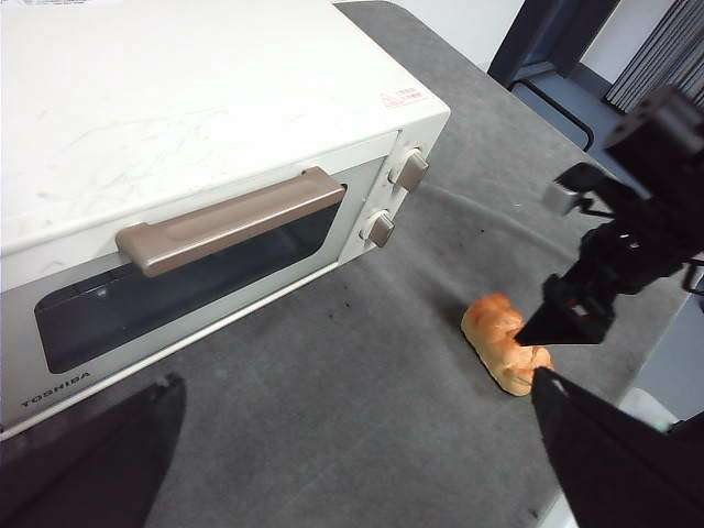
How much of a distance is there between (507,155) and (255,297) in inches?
21.58

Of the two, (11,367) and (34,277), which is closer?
(34,277)

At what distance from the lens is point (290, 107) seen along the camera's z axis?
33.2 cm

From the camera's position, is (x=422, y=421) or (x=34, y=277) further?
(x=422, y=421)

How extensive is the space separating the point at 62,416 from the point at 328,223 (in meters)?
0.244

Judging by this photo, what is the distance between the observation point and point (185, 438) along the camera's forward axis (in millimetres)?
379

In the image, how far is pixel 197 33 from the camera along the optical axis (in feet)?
1.146

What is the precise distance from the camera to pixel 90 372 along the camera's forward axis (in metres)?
0.334

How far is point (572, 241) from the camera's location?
0.722m

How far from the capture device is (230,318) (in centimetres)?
42.4

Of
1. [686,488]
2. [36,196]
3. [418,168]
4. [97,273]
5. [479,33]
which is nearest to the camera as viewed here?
[686,488]

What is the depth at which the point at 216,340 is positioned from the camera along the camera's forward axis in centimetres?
43.8

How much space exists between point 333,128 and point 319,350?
218 mm

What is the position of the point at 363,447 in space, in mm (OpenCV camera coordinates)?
(3, 154, 421)

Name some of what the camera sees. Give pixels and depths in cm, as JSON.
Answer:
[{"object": "golden braided bread", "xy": [503, 343], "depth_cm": 49.4}]

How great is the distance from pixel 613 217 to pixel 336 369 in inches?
10.58

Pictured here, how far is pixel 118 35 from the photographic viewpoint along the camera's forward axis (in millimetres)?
318

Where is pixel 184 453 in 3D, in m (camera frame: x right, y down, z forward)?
(-0.131, 0.140, 0.372)
